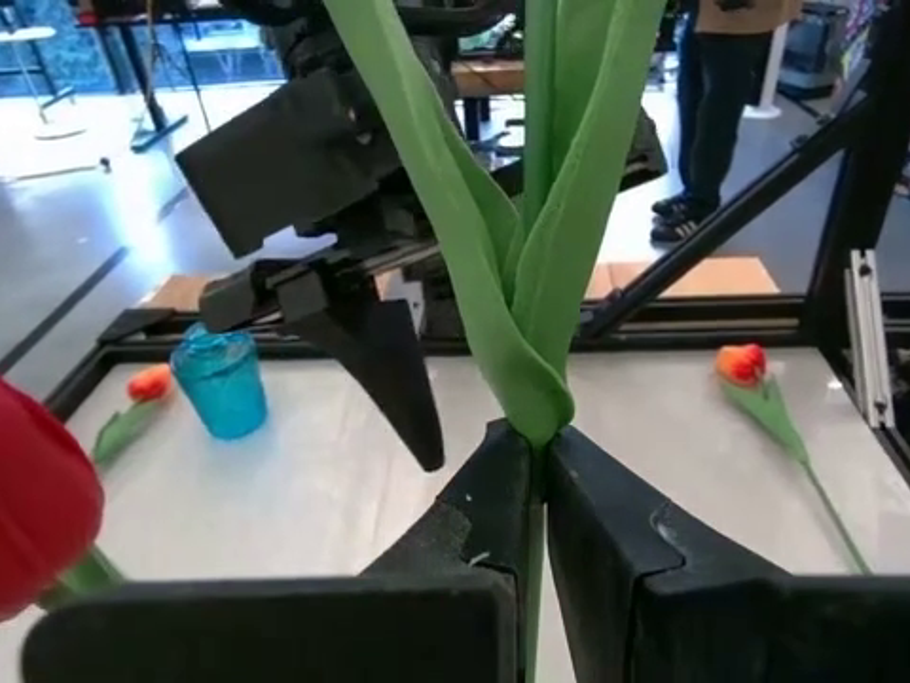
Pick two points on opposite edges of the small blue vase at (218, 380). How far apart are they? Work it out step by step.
Actual size ≈ 6.5 cm
Endpoints: (181, 387), (261, 373)
Size in pixels = √((261 − 181)² + (387 − 373)²) = 81 px
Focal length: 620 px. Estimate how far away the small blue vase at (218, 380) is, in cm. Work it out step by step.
Distance = focal length × actual size ÷ size in pixels = 620 × 6.5 ÷ 81 = 49.8 cm
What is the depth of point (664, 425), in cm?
51.9
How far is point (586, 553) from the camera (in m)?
0.074
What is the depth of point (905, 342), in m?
0.586
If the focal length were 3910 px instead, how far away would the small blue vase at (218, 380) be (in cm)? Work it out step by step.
Distance = focal length × actual size ÷ size in pixels = 3910 × 6.5 ÷ 81 = 313.8 cm
